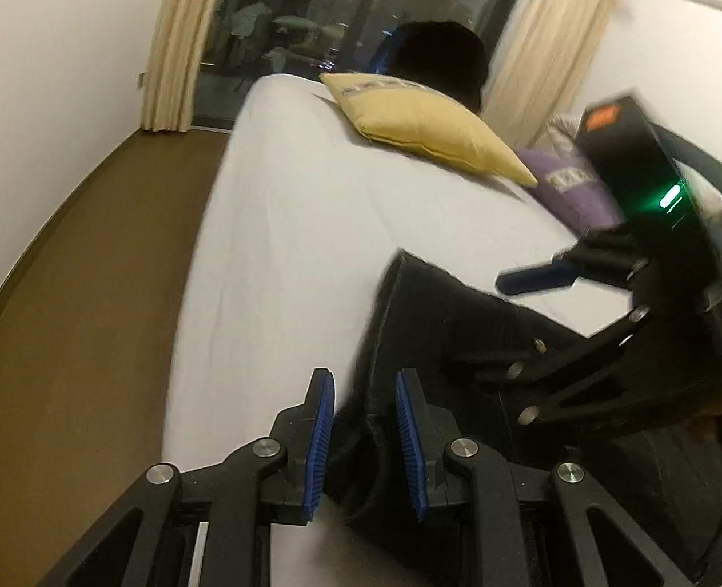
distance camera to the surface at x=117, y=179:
1.40 meters.
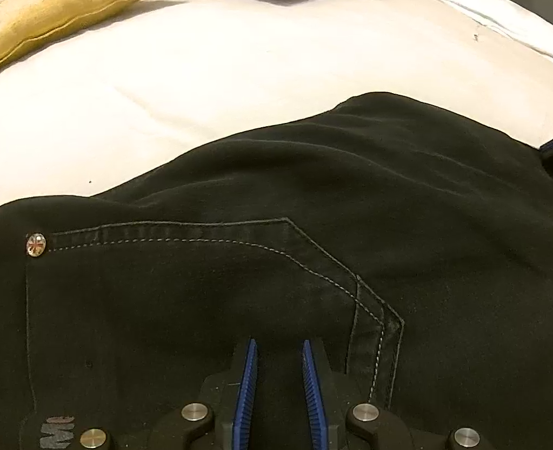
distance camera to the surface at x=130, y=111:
0.24 meters.
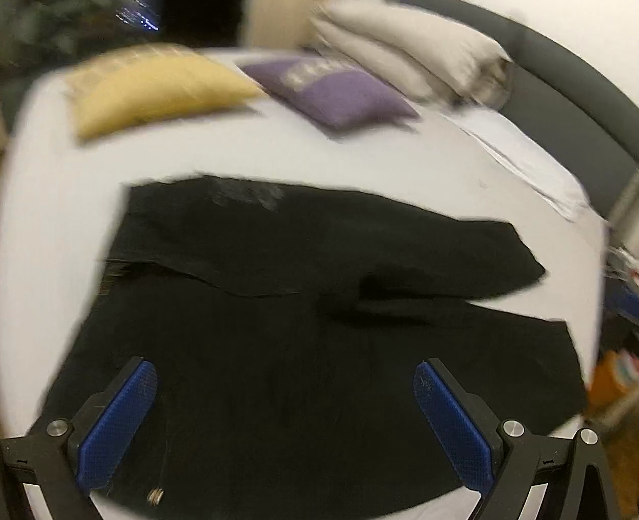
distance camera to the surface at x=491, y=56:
1.03 meters.
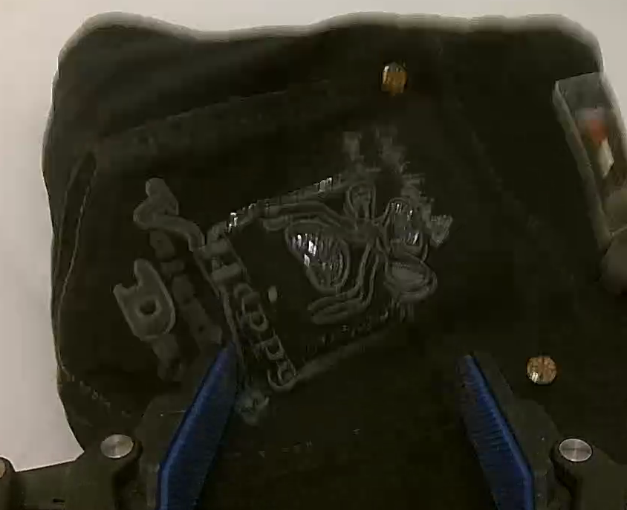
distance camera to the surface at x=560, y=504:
0.06 meters.
